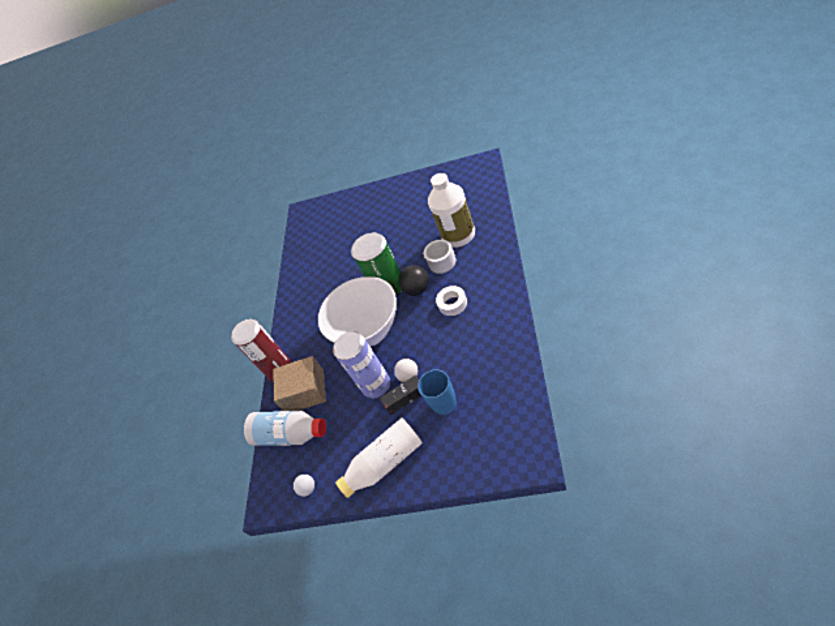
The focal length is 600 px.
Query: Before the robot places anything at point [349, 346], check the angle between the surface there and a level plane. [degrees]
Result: 1
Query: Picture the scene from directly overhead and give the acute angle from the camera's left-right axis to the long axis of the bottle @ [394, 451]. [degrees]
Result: 37
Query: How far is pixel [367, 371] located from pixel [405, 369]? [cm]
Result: 7.0
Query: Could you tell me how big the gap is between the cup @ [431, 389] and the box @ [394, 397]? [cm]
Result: 1.6
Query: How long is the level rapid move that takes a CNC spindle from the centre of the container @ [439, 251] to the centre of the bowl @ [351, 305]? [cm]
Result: 19.8
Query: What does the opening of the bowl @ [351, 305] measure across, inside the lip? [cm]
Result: 14.1
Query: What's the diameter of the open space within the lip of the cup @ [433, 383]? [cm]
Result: 4.7
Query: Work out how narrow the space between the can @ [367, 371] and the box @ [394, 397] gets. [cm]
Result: 1.6
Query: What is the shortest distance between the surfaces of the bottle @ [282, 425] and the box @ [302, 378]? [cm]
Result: 1.3
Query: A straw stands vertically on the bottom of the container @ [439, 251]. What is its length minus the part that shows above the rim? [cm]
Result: 2.8
